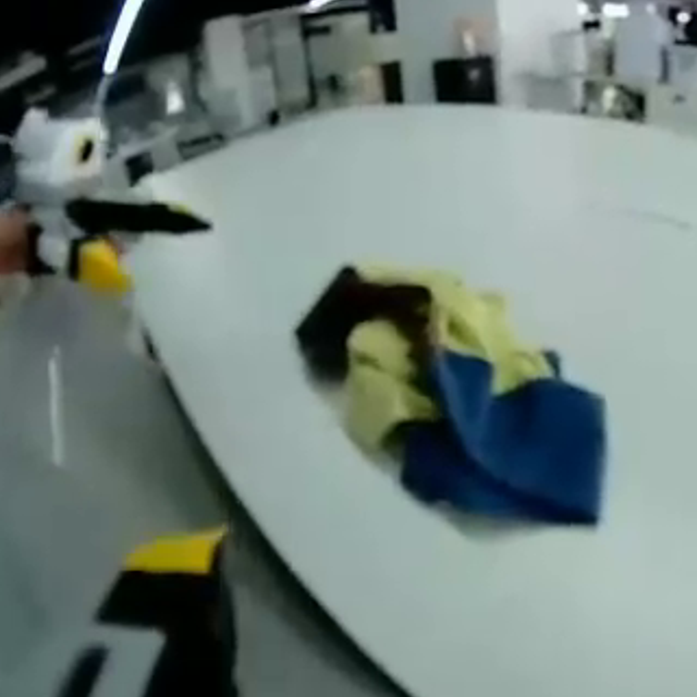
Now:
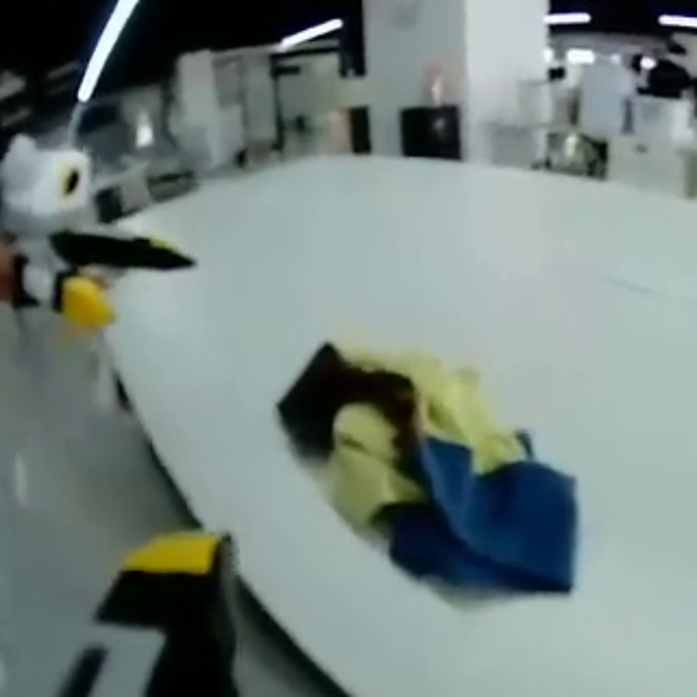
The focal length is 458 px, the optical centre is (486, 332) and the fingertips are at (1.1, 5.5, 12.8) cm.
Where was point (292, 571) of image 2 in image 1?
[304, 507]
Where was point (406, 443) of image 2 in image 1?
[421, 357]
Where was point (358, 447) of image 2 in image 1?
[372, 364]
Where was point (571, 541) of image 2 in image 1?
[599, 468]
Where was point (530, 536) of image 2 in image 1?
[553, 460]
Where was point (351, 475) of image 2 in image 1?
[364, 395]
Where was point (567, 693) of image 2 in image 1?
[584, 642]
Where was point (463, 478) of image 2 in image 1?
[481, 395]
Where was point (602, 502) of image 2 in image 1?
[634, 427]
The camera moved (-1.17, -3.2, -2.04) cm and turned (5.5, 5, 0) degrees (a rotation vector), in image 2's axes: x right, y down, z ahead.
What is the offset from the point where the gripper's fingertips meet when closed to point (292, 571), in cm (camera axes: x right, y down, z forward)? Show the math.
In image 1: (304, 507)
Lens distortion: too large to triangulate
Depth ≈ 26.0 cm
Right of the camera ≈ -13.1 cm
Down from the camera ≈ 16.2 cm
From the fingertips = (right, down, depth) - fingertips = (-13.1, 16.2, 26.0) - (1.1, 5.5, 12.8) = (-14.2, 10.7, 13.2) cm
Is that point where the fingertips would close? no
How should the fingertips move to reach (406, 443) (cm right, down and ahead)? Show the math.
In image 1: (421, 357)
Lens distortion: small
Without the rotation = (421, 357) rotated by (-5.5, -5, 0) degrees = (379, 402)
Parallax in y = 402 - 443 = -41 px
Pixels from centre = 402 - 332 = 70 px
Depth = (focal length * move down - pixels from centre * move ahead) / parallax = (458 * (-3.2) - 70 * (-2.04)) / (-41) = (-1465.6 - (-142.8)) / (-41) = -1322.8 / (-41) = 32.3 cm
Right of the camera ≈ -5.8 cm
Down from the camera ≈ 8.1 cm
From the fingertips = (right, down, depth) - fingertips = (-5.8, 8.1, 32.3) - (1.1, 5.5, 12.8) = (-6.9, 2.6, 19.5) cm
Is that point where the fingertips would close? no
